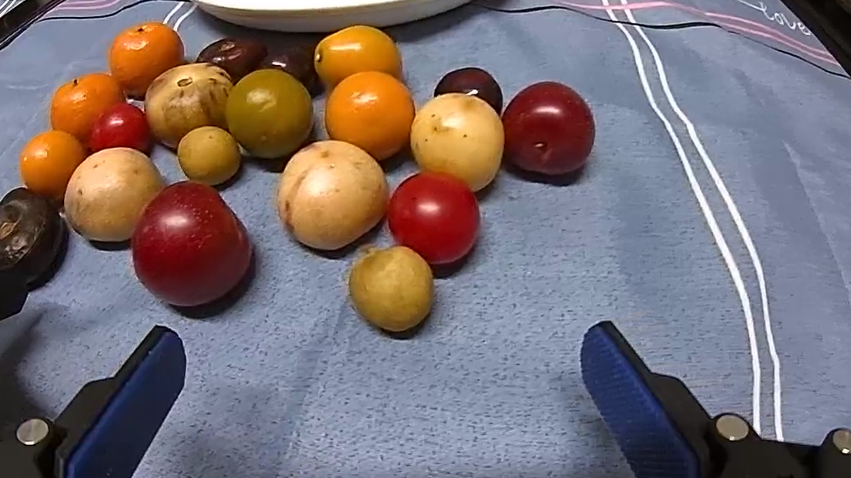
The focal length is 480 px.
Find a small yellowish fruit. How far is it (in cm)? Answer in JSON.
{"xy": [391, 289], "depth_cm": 13.6}
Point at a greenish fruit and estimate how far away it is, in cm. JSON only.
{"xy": [268, 114], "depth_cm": 18.5}
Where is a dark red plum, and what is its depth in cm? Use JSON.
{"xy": [548, 128], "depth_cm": 17.4}
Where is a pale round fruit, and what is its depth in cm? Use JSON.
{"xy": [330, 195], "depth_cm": 15.8}
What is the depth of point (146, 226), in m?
0.137
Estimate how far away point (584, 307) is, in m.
0.148
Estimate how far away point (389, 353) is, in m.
0.143
